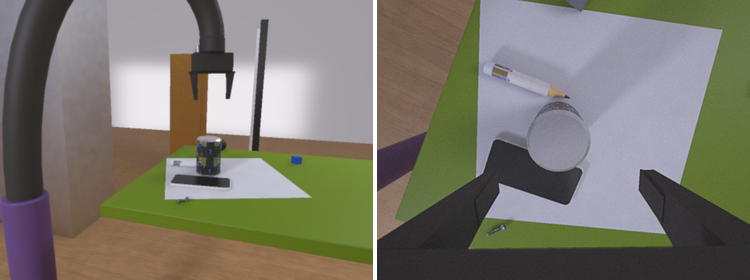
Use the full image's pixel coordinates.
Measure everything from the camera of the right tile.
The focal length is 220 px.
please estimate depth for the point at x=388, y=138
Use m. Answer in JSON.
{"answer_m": 1.025}
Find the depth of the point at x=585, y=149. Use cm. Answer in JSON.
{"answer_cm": 25.3}
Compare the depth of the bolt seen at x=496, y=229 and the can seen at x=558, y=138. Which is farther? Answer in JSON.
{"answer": "bolt"}
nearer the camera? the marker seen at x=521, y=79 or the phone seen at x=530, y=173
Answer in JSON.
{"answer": "marker"}
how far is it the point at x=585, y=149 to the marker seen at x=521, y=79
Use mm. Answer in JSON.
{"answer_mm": 145}
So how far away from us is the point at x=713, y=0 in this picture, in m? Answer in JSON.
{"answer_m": 0.317}
